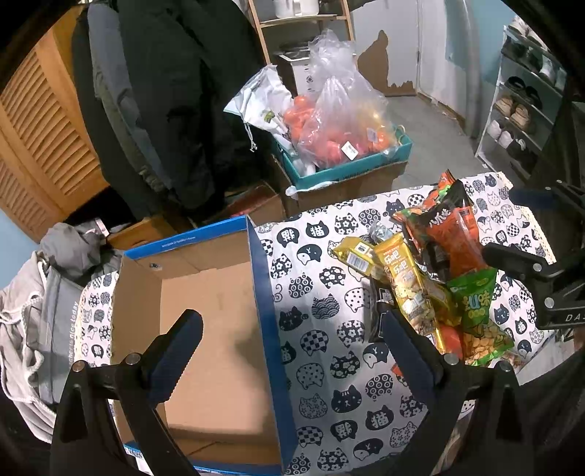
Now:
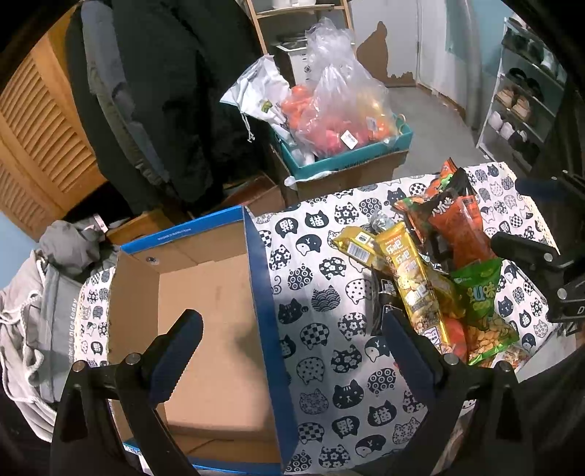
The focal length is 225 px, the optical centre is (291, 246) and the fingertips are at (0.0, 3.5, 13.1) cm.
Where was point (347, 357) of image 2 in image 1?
[346, 363]
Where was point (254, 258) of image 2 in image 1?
[257, 266]
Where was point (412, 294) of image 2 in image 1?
[409, 302]
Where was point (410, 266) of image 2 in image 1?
[407, 275]
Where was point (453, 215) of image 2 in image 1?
[450, 226]
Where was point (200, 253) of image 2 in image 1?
[203, 261]
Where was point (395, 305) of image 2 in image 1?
[394, 309]
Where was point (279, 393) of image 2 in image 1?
[280, 397]
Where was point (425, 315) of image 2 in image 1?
[421, 323]
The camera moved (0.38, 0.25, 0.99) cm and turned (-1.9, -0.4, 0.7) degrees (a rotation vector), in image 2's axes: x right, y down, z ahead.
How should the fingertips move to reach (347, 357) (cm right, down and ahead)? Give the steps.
Match in image 1: (346, 363)
Lens distortion: too large to triangulate
Depth: about 25.8 cm
Right of the camera: about 7.3 cm
Down from the camera: about 14.2 cm
Offset = (right, down, depth) - fingertips = (7.3, 14.2, 25.8) - (0.0, 3.5, 13.1) = (7.3, 10.7, 12.7) cm
Would closing now pinch that exact spot? no
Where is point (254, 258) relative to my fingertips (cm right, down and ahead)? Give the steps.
Match in image 1: (257, 266)
Lens distortion: small
Without the rotation = (257, 266) rotated by (1.9, 0.4, -0.7) degrees = (259, 259)
Disparity in x = 259 - 254 = 5 px, too small to triangulate
Depth: about 26.5 cm
Right of the camera = (x - centre x) * depth / focal length = (254 - 291) * 26.5 / 225 = -4.4 cm
Down from the camera = (y - centre y) * depth / focal length = (258 - 246) * 26.5 / 225 = 1.4 cm
Offset = (right, down, depth) - fingertips = (-4.4, 1.4, 26.5) - (0.0, 3.5, 13.1) = (-4.4, -2.1, 13.4) cm
Would closing now pinch that exact spot? no
